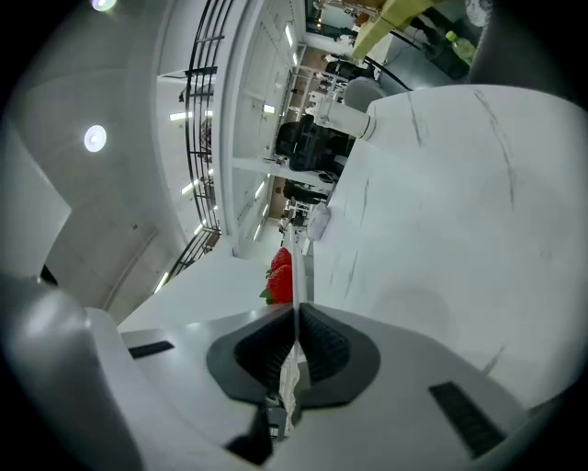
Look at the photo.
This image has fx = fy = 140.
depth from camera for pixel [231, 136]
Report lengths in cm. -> 239.0 centimetres
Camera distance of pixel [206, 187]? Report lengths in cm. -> 362.1 centimetres
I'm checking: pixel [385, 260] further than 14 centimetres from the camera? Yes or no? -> Yes
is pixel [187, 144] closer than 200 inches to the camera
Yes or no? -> Yes
